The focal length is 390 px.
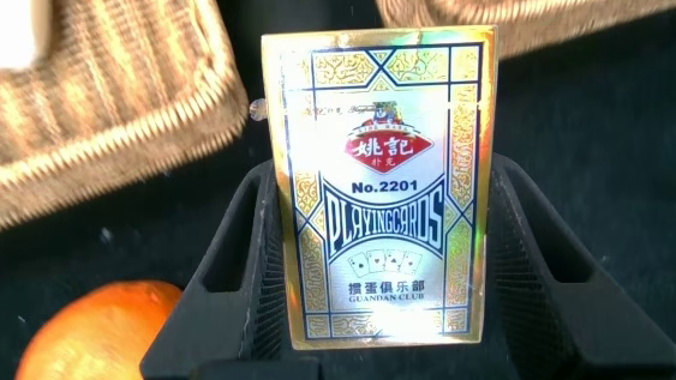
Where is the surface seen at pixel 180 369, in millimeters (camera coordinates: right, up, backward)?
(-25, -29, -64)

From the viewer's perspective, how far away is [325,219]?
106 millimetres

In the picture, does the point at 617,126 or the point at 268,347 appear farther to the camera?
the point at 617,126

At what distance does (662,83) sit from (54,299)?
392mm

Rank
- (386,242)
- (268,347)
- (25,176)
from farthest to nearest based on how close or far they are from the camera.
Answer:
(25,176), (386,242), (268,347)

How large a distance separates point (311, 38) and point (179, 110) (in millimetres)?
83

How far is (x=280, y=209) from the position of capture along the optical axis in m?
0.107

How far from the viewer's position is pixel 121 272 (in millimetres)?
209

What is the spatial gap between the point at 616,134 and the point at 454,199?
213mm

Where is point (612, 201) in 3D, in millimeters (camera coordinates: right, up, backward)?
(177, -8, -243)

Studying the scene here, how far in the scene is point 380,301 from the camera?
112 mm

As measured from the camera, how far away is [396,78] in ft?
0.311

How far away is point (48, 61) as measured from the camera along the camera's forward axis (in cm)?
20.8

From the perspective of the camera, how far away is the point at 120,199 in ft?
0.694

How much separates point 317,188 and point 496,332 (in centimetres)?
18.1

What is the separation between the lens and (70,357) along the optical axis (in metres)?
0.142

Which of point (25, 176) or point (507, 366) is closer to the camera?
point (25, 176)

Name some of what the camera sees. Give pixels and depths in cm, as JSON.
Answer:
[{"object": "orange", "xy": [97, 339], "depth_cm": 14.5}, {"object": "flat card box", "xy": [383, 184], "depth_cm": 10.2}]
